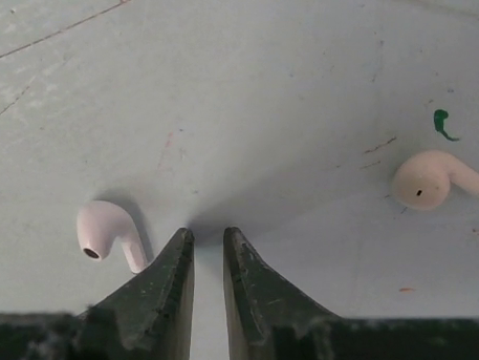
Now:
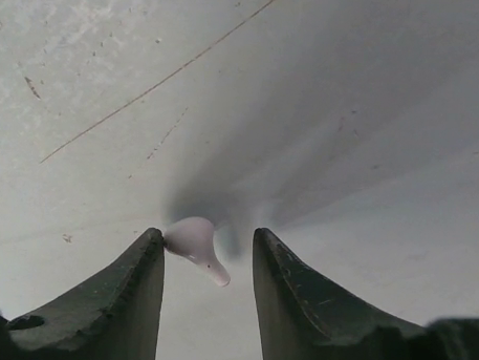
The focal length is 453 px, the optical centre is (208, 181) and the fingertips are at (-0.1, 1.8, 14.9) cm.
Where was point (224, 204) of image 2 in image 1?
[46, 202]
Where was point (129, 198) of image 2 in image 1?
out of view
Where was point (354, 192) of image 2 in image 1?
[174, 215]
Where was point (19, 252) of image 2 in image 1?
out of view
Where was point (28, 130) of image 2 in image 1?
out of view
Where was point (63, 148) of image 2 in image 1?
out of view
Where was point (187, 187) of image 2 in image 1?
[12, 174]
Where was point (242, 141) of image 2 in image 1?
[75, 135]
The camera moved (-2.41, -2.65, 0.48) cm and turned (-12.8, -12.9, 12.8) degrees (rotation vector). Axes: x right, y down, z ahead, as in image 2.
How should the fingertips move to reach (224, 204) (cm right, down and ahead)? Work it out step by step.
In image 1: (46, 202)
Lens distortion: small
With the camera's turn undone = (46, 202) rotated by (12.8, 12.9, -12.8) degrees = (150, 125)
Parallax in y = 125 - 204 = -79 px
Pixels from centre = 125 - 181 = -56 px
Depth = (focal length × move down - pixels from centre × move ahead) / parallax = (453 × (-2.65) - (-56) × 0.48) / (-79) = (-1200.45 - (-26.88)) / (-79) = -1173.57 / (-79) = 14.9 cm
Right of the camera = (x - centre x) × depth / focal length = (224 - 208) × 14.9 / 453 = 0.5 cm
Down from the camera = (y - centre y) × depth / focal length = (204 - 181) × 14.9 / 453 = 0.8 cm
Offset = (right, down, depth) - fingertips = (0.5, 0.8, 14.9) - (-0.1, 1.8, 14.9) = (0.6, -1.0, 0.0) cm
Between the fingers? maybe
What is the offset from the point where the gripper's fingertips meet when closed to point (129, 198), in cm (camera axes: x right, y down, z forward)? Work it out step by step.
In image 1: out of view, so can't triangulate
Depth ≈ 14.8 cm
Right of the camera = (x - centre x) × depth / focal length = (129 - 208) × 14.8 / 453 = -2.6 cm
Down from the camera = (y - centre y) × depth / focal length = (198 - 181) × 14.8 / 453 = 0.6 cm
Offset = (right, down, depth) - fingertips = (-2.6, 0.6, 14.8) - (-0.1, 1.8, 14.9) = (-2.5, -1.2, -0.1) cm
Between the fingers? maybe
